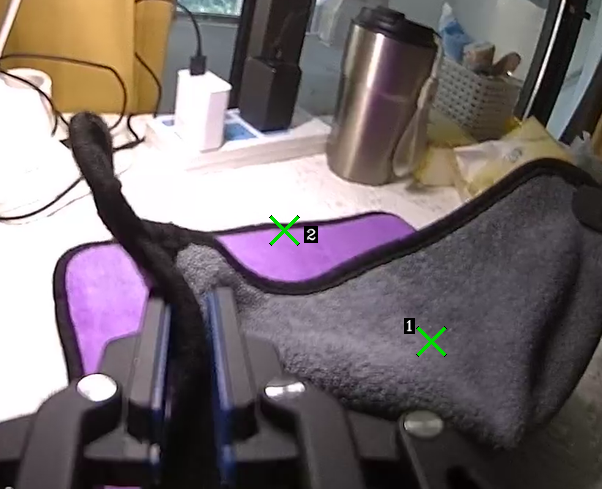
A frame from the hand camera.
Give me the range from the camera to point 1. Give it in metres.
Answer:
0.187
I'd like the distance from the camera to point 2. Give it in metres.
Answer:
0.347
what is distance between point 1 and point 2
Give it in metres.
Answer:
0.183
